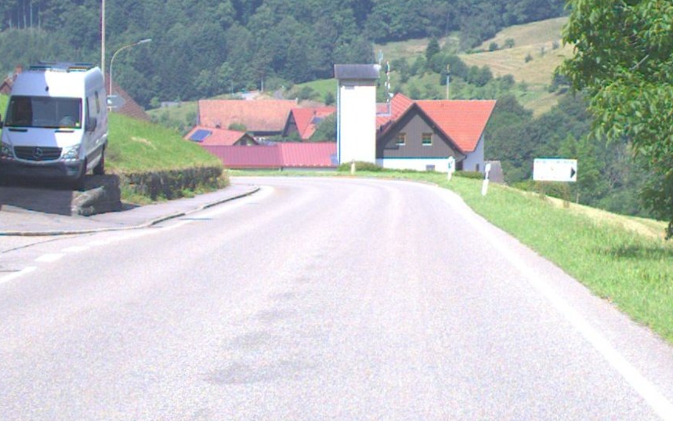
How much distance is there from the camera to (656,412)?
50.0ft

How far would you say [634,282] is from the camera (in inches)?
1112

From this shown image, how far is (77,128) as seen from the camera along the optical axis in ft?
201

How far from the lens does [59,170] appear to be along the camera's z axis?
60594 mm

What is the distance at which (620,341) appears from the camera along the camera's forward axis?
816 inches

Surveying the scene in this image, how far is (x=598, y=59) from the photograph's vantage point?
33.2 meters

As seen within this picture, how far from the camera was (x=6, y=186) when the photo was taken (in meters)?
59.0
